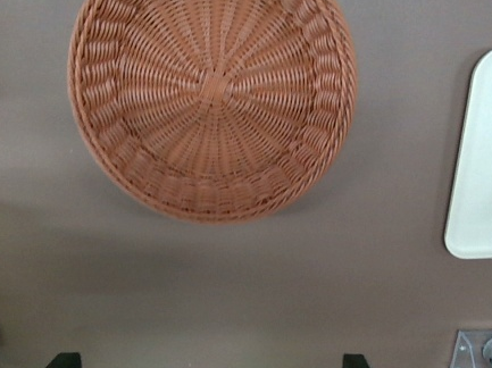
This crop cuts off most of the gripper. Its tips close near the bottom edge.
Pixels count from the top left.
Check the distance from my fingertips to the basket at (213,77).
38.1cm.

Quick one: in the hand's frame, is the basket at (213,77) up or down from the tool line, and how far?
Up by 15.2cm.

